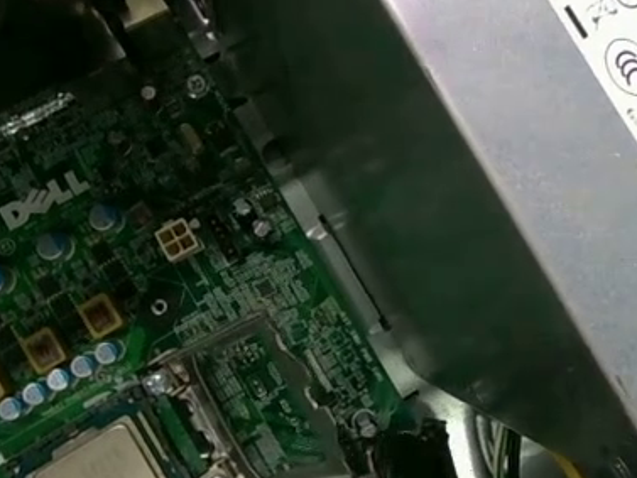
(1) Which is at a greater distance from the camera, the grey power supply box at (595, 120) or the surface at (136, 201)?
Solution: The surface at (136, 201).
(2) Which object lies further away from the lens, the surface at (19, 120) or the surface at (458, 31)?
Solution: The surface at (19, 120).
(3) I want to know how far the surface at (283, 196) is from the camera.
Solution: 21.9 centimetres.
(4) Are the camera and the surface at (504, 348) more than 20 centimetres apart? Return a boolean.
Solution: False
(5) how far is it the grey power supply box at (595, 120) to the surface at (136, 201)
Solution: 16.4 centimetres.
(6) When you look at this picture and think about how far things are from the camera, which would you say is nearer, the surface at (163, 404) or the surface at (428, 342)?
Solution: The surface at (428, 342).
